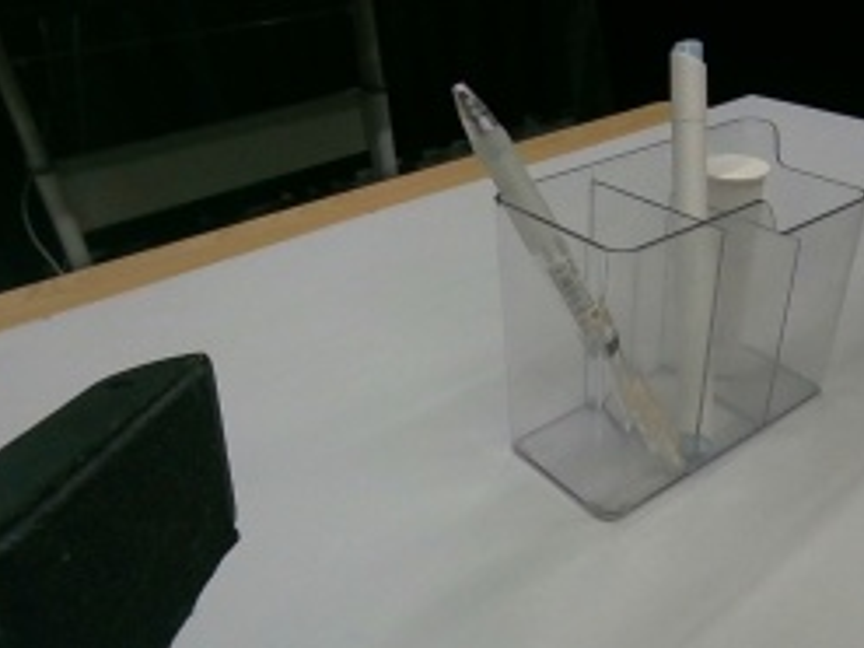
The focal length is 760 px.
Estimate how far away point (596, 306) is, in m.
0.220
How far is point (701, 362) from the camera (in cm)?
24.8
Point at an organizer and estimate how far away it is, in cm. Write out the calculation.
Pixel: (732, 355)
Endpoints: (507, 370), (851, 262)
Span in the image = sqrt((851 - 507)**2 + (370 - 262)**2) = 361 px
Real span ~ 13.3 cm
Depth = focal length * real span / span in the image = 760 * 13.3 / 361 = 28.0 cm
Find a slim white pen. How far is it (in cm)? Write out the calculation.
Pixel: (487, 138)
Endpoints: (457, 85), (674, 469)
Span in the image = sqrt((674 - 457)**2 + (469 - 85)**2) = 441 px
Real span ~ 14.4 cm
Depth = focal length * real span / span in the image = 760 * 14.4 / 441 = 24.8 cm
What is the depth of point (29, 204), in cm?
153.5
